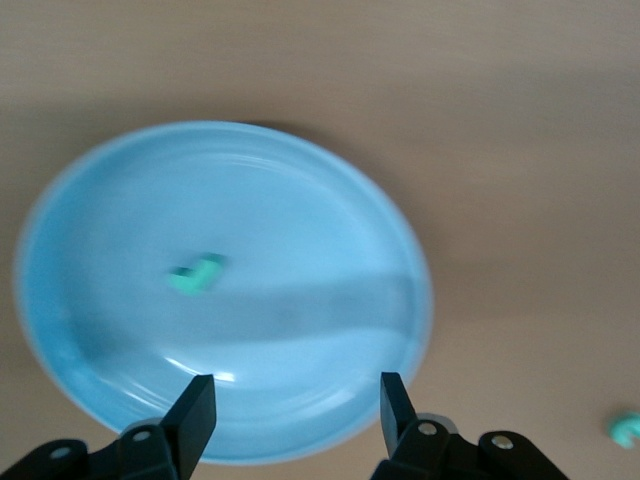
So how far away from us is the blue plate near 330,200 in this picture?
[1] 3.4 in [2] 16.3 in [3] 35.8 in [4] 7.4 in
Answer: 4
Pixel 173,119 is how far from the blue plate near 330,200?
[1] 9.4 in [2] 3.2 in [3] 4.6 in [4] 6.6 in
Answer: 2
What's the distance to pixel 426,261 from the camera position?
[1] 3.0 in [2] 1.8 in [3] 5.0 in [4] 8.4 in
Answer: 4
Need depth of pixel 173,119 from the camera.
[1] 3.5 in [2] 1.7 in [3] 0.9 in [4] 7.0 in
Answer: 4
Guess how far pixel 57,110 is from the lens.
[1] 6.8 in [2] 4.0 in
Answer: 1
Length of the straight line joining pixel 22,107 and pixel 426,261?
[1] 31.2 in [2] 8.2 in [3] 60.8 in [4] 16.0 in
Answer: 2
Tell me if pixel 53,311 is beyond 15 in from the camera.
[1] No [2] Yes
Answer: 1
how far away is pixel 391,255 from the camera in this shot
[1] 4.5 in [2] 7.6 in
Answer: 2
